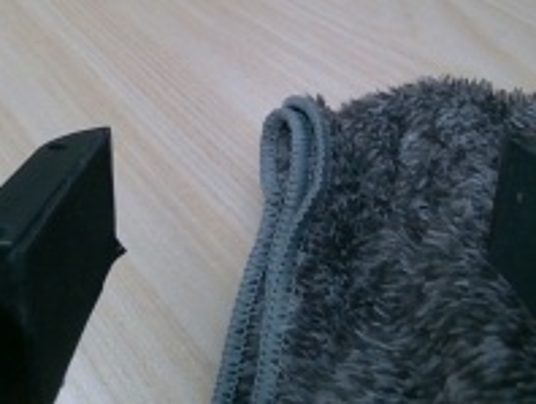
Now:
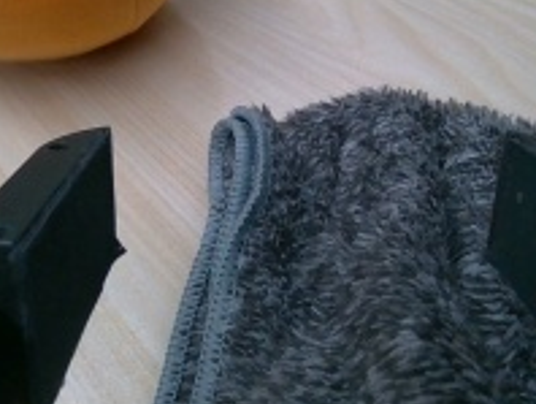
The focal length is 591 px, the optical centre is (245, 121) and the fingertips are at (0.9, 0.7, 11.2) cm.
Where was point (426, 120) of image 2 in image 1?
[492, 112]
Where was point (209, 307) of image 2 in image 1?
[267, 305]
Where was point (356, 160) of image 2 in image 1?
[417, 153]
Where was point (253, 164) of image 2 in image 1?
[310, 156]
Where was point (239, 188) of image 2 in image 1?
[297, 181]
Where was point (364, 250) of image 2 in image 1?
[436, 249]
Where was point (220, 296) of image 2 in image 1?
[279, 294]
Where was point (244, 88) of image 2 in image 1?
[294, 77]
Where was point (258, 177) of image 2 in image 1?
[318, 170]
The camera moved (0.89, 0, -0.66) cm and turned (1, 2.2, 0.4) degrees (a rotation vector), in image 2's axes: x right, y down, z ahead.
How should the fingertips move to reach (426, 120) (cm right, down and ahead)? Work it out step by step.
Match in image 1: (492, 112)
Lens distortion: small
With the camera's turn undone = (492, 112) rotated by (-1, -2.2, -0.4) degrees = (466, 121)
Disparity in x = 466 - 426 = 40 px
Pixels from centre = 466 - 245 = 221 px
Depth = (focal length * move right - pixels from centre * move ahead) / disparity = (591 * 0.89 - 221 * (-0.66)) / 40 = (525.99 - (-145.86)) / 40 = 671.85 / 40 = 16.8 cm
Right of the camera = (x - centre x) * depth / focal length = (426 - 245) * 16.8 / 591 = 5.1 cm
Down from the camera = (y - centre y) * depth / focal length = (120 - 121) * 16.8 / 591 = 0.0 cm
From the fingertips = (right, down, depth) - fingertips = (5.1, 0.0, 16.8) - (0.9, 0.7, 11.2) = (4.2, -0.7, 5.6) cm
If I closed now, would that point be between the fingertips? no
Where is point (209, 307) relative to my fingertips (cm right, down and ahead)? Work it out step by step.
Match in image 1: (267, 305)
Lens distortion: small
With the camera's turn undone = (267, 305) rotated by (-1, -2.2, -0.4) degrees = (246, 316)
Disparity in x = 246 - 209 = 37 px
Pixels from centre = 246 - 245 = 1 px
Depth = (focal length * move right - pixels from centre * move ahead) / disparity = (591 * 0.89 - 1 * (-0.66)) / 37 = (525.99 - (-0.66)) / 37 = 526.65 / 37 = 14.2 cm
Right of the camera = (x - centre x) * depth / focal length = (209 - 245) * 14.2 / 591 = -0.9 cm
Down from the camera = (y - centre y) * depth / focal length = (307 - 121) * 14.2 / 591 = 4.5 cm
From the fingertips = (right, down, depth) - fingertips = (-0.9, 4.5, 14.2) - (0.9, 0.7, 11.2) = (-1.8, 3.8, 3.0) cm
If I closed now, would that point be between the fingertips? no
